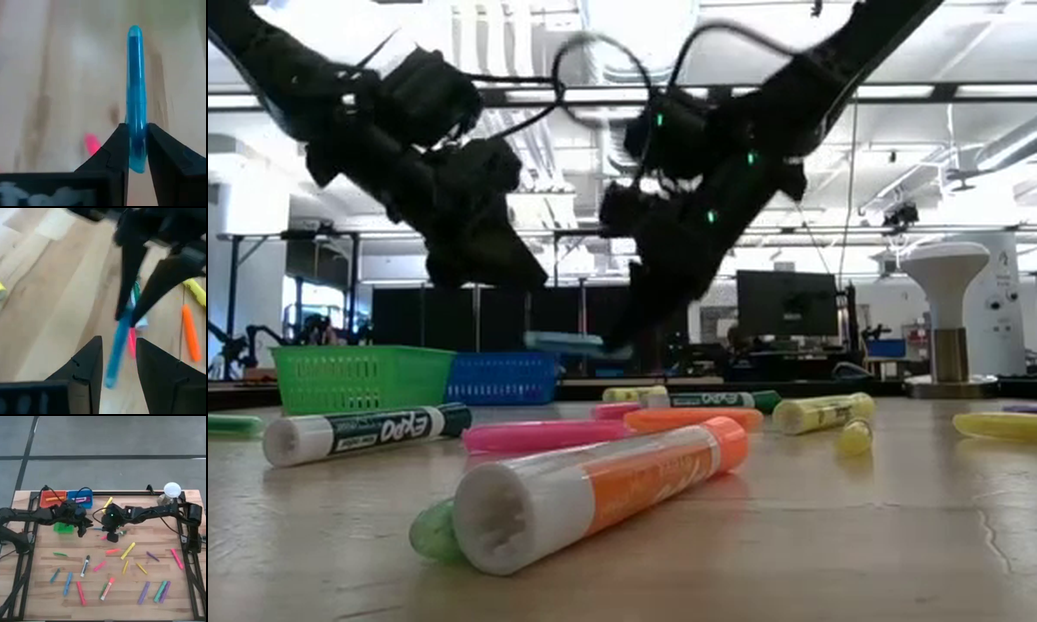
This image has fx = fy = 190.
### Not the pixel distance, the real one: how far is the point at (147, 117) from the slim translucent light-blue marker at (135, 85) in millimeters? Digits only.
68

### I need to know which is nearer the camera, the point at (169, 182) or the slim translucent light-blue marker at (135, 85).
point at (169, 182)

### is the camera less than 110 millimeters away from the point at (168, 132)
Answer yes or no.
no

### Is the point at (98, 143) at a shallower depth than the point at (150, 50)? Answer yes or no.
yes

